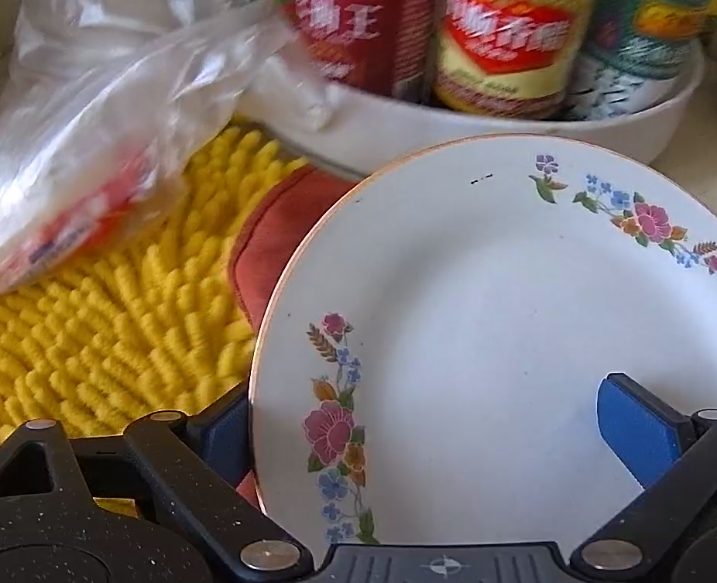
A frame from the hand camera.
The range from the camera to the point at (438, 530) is 13.3 cm.
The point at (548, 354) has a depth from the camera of 14.8 cm.
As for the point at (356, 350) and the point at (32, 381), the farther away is the point at (32, 381).
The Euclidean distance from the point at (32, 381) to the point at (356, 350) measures 13.1 cm.
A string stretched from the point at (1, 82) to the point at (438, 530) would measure 35.2 cm.
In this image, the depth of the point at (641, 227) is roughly 15.5 cm.
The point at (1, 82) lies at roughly 29.6 cm from the camera.
